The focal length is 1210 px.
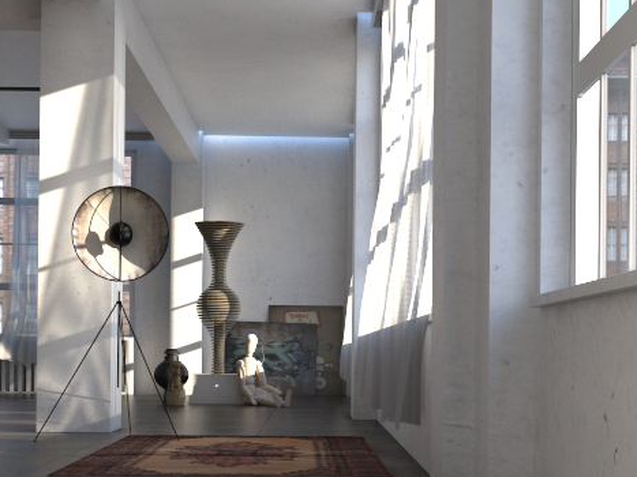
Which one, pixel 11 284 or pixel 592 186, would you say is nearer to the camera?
pixel 592 186

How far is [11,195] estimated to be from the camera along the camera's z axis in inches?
739

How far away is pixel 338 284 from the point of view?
61.4ft

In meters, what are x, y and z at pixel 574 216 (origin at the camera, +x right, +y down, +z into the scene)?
(0.90, -0.08, 4.25)

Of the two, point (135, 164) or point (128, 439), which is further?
point (135, 164)

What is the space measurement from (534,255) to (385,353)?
2388mm

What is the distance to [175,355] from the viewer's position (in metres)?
15.5

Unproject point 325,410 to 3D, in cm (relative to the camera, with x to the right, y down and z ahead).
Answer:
(8, 194, 1349)

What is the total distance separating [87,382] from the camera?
382 inches

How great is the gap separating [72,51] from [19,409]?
4.91 meters

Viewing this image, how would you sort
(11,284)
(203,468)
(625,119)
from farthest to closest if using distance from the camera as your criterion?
1. (11,284)
2. (203,468)
3. (625,119)

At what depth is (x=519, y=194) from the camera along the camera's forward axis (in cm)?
442

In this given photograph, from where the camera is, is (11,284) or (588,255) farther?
(11,284)

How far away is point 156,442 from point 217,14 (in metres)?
5.09

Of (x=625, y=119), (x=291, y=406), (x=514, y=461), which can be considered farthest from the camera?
(x=291, y=406)

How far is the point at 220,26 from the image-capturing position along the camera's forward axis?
41.2 feet

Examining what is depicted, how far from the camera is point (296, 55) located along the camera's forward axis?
539 inches

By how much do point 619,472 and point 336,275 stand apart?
15595 millimetres

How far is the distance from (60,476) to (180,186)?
12412 millimetres

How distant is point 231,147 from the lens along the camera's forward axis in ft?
62.0

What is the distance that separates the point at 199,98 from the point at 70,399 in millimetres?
7137

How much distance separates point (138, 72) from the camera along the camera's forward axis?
1246 cm

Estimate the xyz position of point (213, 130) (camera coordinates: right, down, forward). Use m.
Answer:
(-1.57, -1.60, 18.32)
